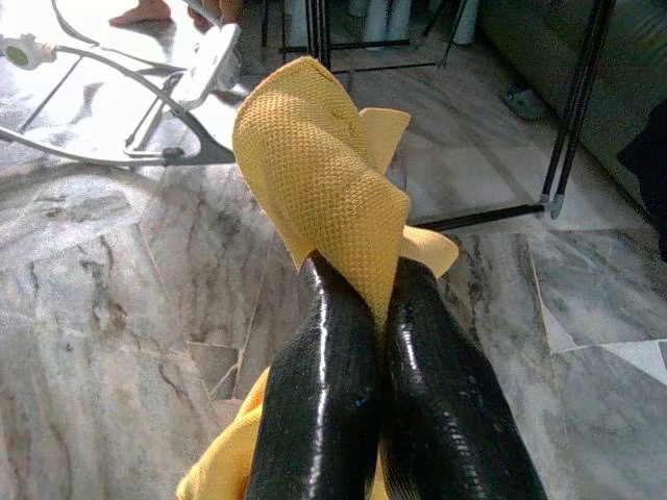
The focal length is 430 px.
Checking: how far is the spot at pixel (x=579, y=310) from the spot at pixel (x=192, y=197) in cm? 89.7 centimetres.
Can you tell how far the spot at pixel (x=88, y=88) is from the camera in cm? 114.9 centimetres.
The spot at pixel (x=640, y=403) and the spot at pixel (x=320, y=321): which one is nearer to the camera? The spot at pixel (x=320, y=321).
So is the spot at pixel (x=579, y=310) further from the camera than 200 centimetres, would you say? No.
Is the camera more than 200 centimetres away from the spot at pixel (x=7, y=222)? No.
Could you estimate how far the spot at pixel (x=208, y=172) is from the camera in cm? 101.5 centimetres.
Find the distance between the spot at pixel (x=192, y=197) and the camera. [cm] 96.6 centimetres.
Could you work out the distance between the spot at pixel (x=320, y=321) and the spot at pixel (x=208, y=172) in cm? 102.2 centimetres.
